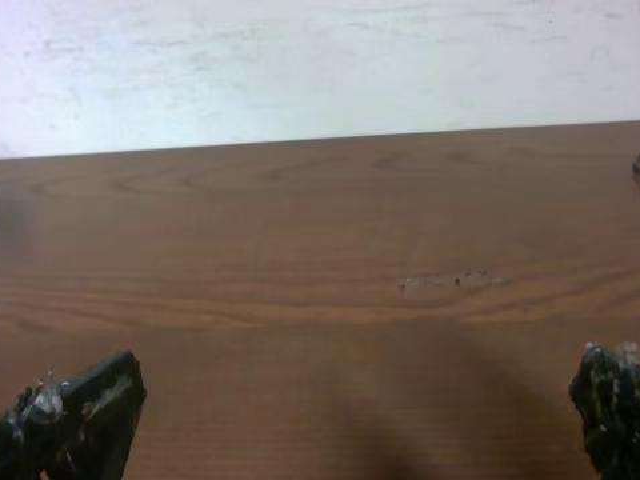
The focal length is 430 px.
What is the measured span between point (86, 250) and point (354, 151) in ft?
1.059

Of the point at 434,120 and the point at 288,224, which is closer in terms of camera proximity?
the point at 288,224

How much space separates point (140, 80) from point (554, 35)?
52.7 centimetres

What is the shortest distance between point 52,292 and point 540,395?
0.397m

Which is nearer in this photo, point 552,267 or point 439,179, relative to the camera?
point 552,267

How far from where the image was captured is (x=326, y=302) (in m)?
0.337

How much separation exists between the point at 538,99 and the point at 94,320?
1.826 feet

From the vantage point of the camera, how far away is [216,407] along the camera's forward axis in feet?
0.903

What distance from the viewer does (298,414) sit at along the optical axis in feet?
0.862

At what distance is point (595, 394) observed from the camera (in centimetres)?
8.4

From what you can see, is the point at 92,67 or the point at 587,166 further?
the point at 92,67

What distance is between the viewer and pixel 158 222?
47.3 centimetres

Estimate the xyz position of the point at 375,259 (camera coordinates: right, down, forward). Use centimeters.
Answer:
(4.8, 1.7, 37.2)

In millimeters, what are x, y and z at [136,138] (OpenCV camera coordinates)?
(-261, -146, 637)

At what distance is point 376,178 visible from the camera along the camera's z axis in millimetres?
490

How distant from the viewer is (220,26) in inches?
21.18

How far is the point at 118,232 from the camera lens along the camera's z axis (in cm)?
46.5

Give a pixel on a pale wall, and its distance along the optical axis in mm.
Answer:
[328, 55], 543 mm
